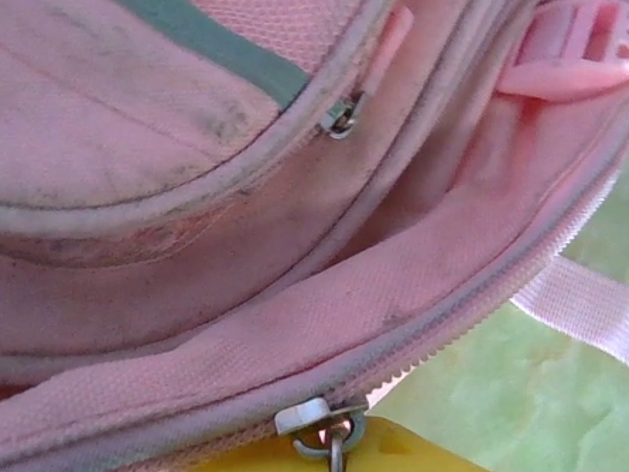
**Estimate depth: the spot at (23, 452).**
0.073m

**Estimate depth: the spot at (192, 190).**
0.094m

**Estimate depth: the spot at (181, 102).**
0.096m

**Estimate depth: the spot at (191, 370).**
0.081m

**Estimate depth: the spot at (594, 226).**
0.207m

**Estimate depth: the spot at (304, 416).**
0.078m

